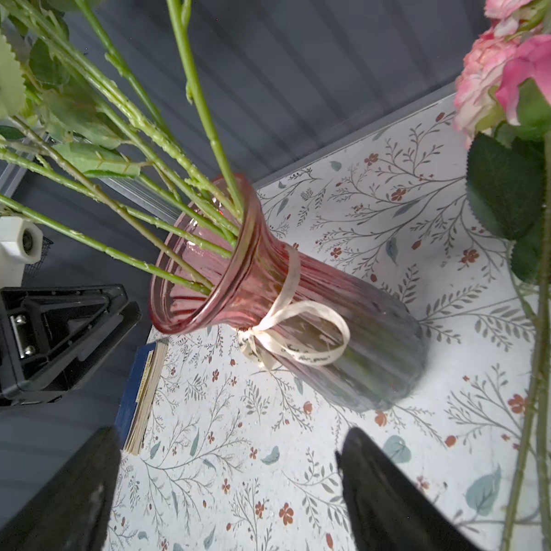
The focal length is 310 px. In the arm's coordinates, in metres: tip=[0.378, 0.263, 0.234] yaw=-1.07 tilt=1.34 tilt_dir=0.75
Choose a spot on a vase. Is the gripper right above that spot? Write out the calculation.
Vase: at (376, 372)
Where the gripper would land: (473, 516)
Error right in the image ≈ -0.007 m
Error up in the image ≈ 0.075 m
Image right, in the arm's axes = (cos(yaw), sin(yaw)) = (cos(-1.07), sin(-1.07)) = (0.480, -0.877)
Image up, in the arm's axes = (-sin(yaw), cos(yaw)) = (0.877, 0.480)
Move = error right * image right + error up * image up = -0.007 * (0.480, -0.877) + 0.075 * (0.877, 0.480) = (0.062, 0.042) m
New position = tip + move = (0.378, 0.263) + (0.062, 0.042) = (0.440, 0.305) m
Length of the move = sqrt(0.062^2 + 0.042^2) = 0.075 m
Lined up (within 0.02 m)? 0.075 >= 0.02, so no
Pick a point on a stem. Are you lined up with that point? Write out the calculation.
Stem: at (189, 58)
Where the gripper would land: (473, 516)
Error right in the image ≈ 0.041 m, ignoring height (the point only appears left of the landing spot because of the viewpoint)
Error up in the image ≈ 0.112 m
Image right, in the arm's axes = (cos(yaw), sin(yaw)) = (cos(-1.07), sin(-1.07)) = (0.480, -0.877)
Image up, in the arm's axes = (-sin(yaw), cos(yaw)) = (0.877, 0.480)
Move = error right * image right + error up * image up = 0.041 * (0.480, -0.877) + 0.112 * (0.877, 0.480) = (0.118, 0.018) m
New position = tip + move = (0.378, 0.263) + (0.118, 0.018) = (0.496, 0.281) m
Length of the move = sqrt(0.118^2 + 0.018^2) = 0.119 m
Lined up (within 0.02 m)? 0.119 >= 0.02, so no
